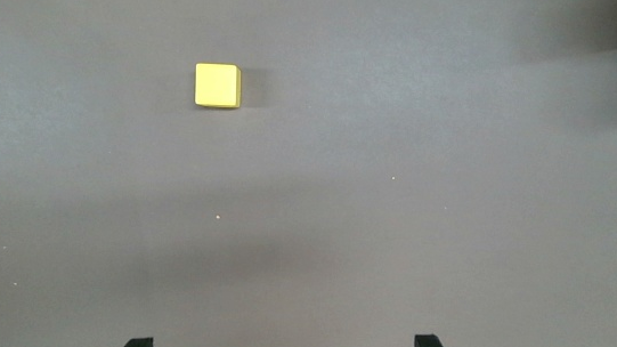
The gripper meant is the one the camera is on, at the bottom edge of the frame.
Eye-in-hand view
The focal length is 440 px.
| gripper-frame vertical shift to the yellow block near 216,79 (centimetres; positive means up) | 14 |
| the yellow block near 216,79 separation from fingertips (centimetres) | 43 |
